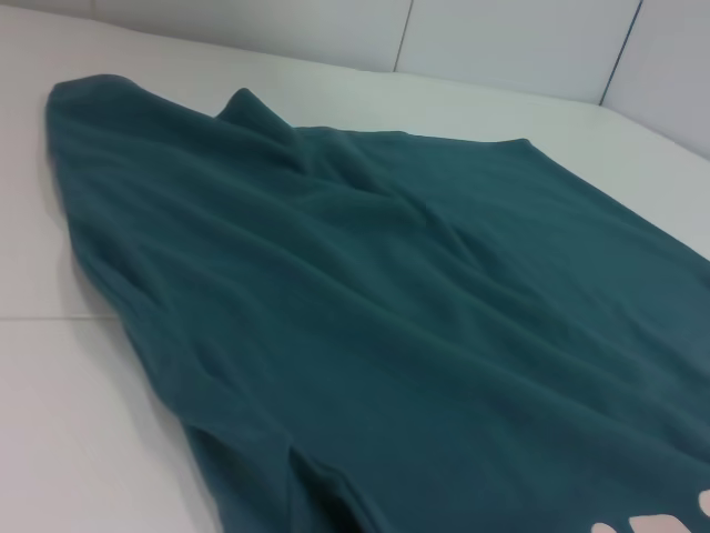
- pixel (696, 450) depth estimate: 313 mm
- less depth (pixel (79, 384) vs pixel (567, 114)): Pixel (79, 384)
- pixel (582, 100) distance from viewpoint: 1082 mm
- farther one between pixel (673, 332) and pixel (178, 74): Pixel (178, 74)
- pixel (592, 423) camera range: 305 mm
